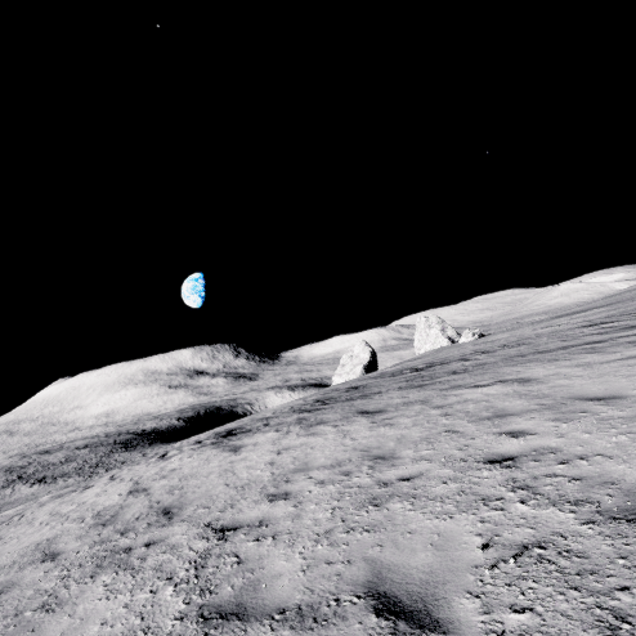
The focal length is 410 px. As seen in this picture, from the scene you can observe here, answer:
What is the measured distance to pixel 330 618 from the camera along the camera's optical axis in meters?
3.47

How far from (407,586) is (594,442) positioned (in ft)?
11.7

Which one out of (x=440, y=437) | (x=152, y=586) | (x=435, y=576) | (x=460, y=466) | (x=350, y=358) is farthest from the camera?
(x=350, y=358)

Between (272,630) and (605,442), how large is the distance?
15.6ft

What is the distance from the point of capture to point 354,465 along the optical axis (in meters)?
7.39

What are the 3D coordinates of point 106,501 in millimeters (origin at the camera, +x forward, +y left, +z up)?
(10529, 5303, -4678)

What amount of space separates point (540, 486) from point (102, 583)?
227 inches

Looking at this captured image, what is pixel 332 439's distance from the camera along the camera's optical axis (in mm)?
9737

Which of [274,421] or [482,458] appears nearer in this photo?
[482,458]

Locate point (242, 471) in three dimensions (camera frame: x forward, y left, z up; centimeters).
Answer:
(924, 166, -350)

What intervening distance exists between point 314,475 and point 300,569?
309 centimetres

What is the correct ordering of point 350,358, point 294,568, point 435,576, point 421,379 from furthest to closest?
point 350,358, point 421,379, point 294,568, point 435,576

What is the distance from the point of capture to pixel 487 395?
31.4ft

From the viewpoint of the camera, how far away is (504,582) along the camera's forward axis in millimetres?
3282

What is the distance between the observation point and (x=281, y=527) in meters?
5.65

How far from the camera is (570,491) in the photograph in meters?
4.38

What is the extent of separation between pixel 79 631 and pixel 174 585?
0.98 m

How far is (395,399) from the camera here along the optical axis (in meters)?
12.5

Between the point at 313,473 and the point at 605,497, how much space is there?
4831mm

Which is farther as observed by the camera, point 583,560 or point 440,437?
point 440,437

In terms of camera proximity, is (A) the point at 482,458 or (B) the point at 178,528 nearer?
(A) the point at 482,458

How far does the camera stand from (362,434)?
9395mm

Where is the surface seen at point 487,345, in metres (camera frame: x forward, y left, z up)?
(22.98, -9.71, -1.69)
